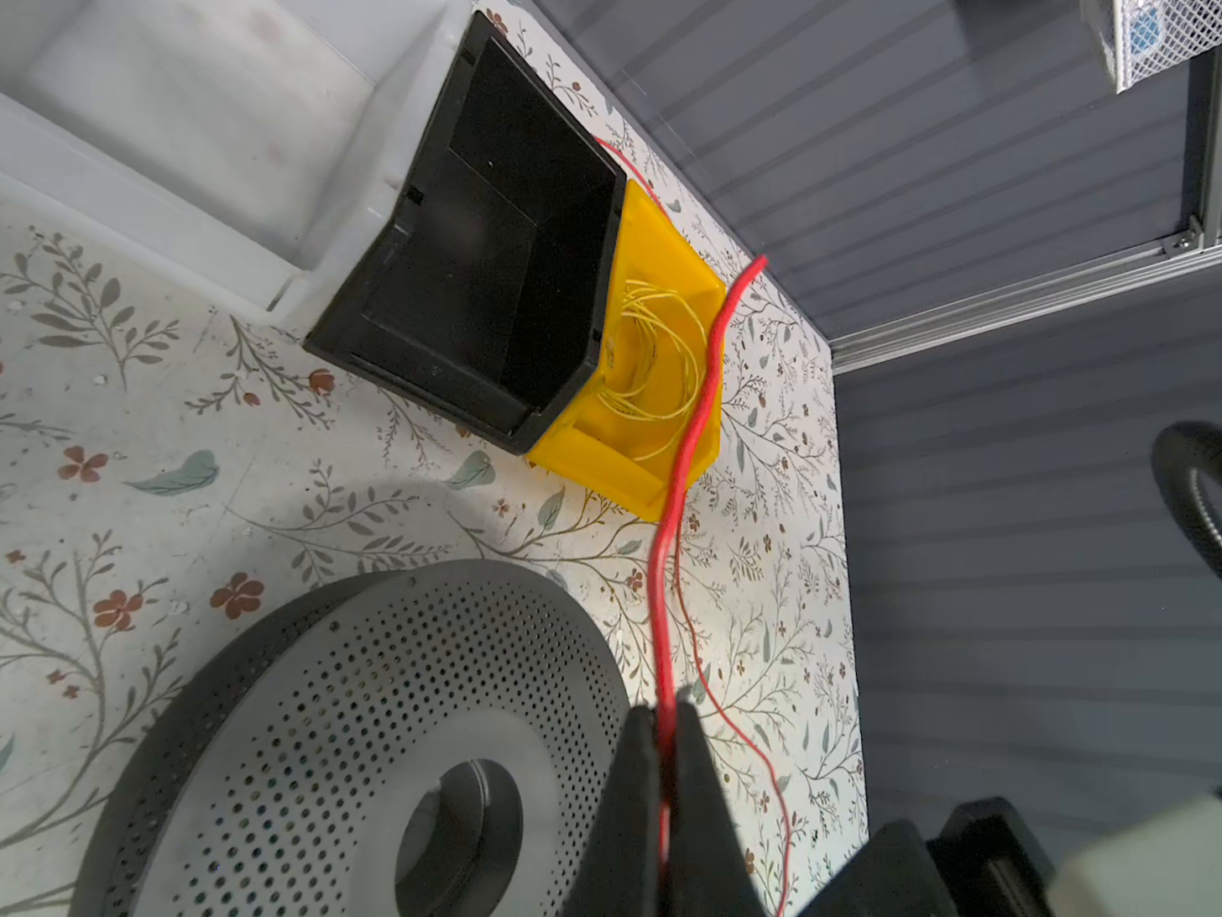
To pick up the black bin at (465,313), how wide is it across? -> 11.8 cm
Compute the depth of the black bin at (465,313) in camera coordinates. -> 34.0 cm
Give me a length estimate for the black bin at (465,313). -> 18.3 cm
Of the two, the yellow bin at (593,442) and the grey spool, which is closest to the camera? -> the grey spool
